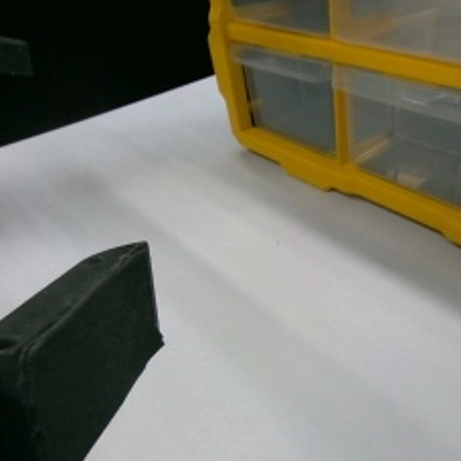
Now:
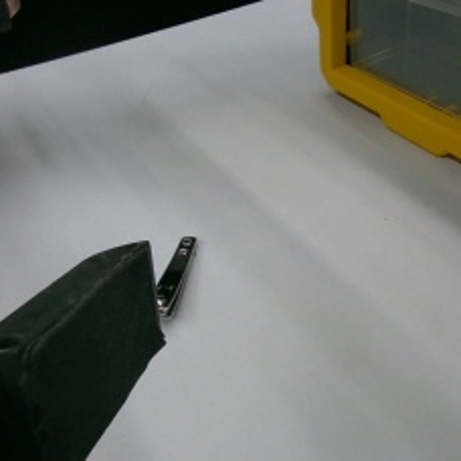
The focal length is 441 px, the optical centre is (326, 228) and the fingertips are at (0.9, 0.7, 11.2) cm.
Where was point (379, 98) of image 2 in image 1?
[278, 150]
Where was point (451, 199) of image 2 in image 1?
[332, 222]
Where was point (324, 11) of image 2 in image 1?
[227, 87]
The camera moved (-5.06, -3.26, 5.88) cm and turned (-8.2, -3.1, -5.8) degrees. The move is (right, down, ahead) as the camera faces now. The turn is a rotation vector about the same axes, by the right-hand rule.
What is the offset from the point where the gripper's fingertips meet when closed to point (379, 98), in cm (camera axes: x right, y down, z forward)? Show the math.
Match in image 1: (278, 150)
Lens distortion: small
Corrected for the turn = (278, 150) rotated by (8.2, 3.1, 5.8) degrees = (312, 80)
Disparity in x = 312 - 379 = -67 px
Pixels from centre = 312 - 326 = -14 px
Depth = (focal length · move right - pixels from centre · move ahead) / disparity = (441 · (-5.06) - (-14) · 5.88) / (-67) = (-2231.46 - (-82.32)) / (-67) = -2149.14 / (-67) = 32.1 cm
Right of the camera = (x - centre x) · depth / focal length = (379 - 326) · 32.1 / 441 = 3.9 cm
Down from the camera = (y - centre y) · depth / focal length = (98 - 228) · 32.1 / 441 = -9.5 cm
Offset = (right, down, depth) - fingertips = (3.9, -9.5, 32.1) - (0.9, 0.7, 11.2) = (3.0, -10.2, 20.9) cm
Would closing now pinch that exact spot? no
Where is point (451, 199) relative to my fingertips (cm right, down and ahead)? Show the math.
Match in image 1: (332, 222)
Lens distortion: small
Corrected for the turn = (332, 222) rotated by (8.2, 3.1, 5.8) degrees = (360, 160)
Disparity in x = 360 - 451 = -91 px
Pixels from centre = 360 - 326 = 34 px
Depth = (focal length · move right - pixels from centre · move ahead) / disparity = (441 · (-5.06) - 34 · 5.88) / (-91) = (-2231.46 - 199.92) / (-91) = -2431.38 / (-91) = 26.7 cm
Right of the camera = (x - centre x) · depth / focal length = (451 - 326) · 26.7 / 441 = 7.6 cm
Down from the camera = (y - centre y) · depth / focal length = (199 - 228) · 26.7 / 441 = -1.8 cm
Offset = (right, down, depth) - fingertips = (7.6, -1.8, 26.7) - (0.9, 0.7, 11.2) = (6.7, -2.5, 15.5) cm
Would closing now pinch that exact spot? no
